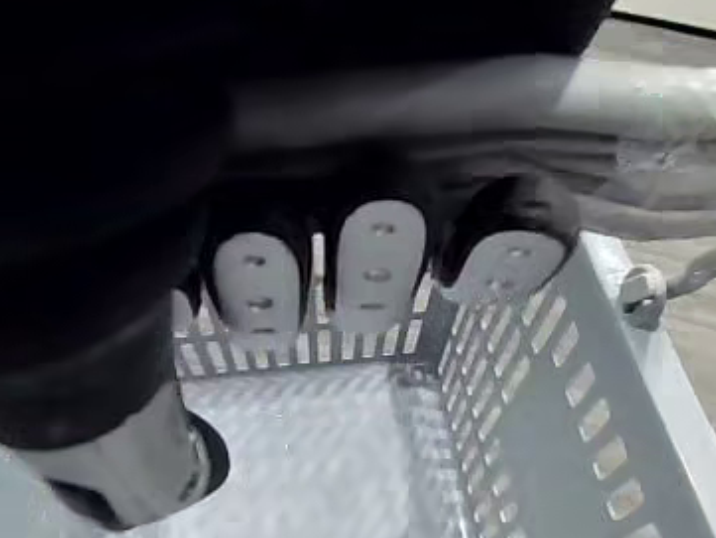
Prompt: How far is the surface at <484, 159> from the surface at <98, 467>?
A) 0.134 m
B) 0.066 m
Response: B

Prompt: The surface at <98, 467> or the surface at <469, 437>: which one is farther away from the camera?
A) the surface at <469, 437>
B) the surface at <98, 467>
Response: A

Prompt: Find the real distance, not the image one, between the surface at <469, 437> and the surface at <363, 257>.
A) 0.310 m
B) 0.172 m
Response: A

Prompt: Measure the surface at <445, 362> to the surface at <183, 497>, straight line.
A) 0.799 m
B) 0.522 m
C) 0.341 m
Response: C

